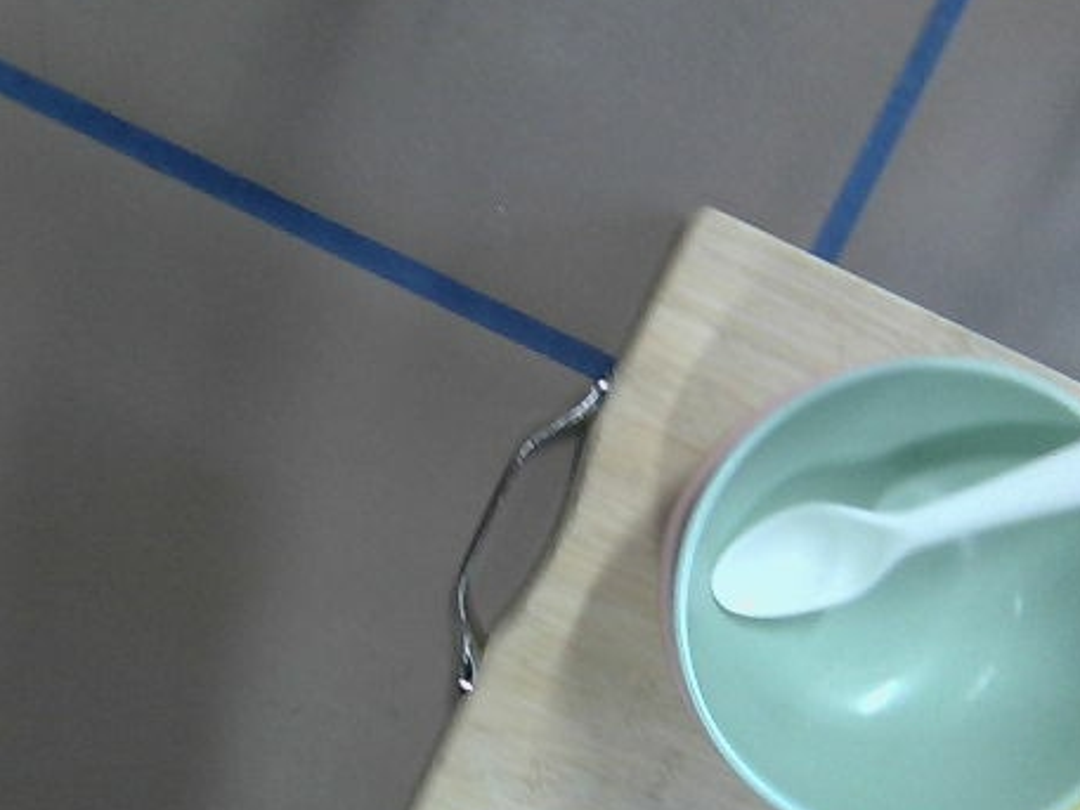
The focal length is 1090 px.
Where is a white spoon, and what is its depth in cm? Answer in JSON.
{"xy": [811, 556], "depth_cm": 32.8}
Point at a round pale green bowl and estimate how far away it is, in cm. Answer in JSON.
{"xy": [937, 714], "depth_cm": 33.5}
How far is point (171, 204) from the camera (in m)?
0.35
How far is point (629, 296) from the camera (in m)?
0.36
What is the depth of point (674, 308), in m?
0.35
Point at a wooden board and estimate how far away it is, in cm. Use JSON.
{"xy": [580, 801], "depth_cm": 36.6}
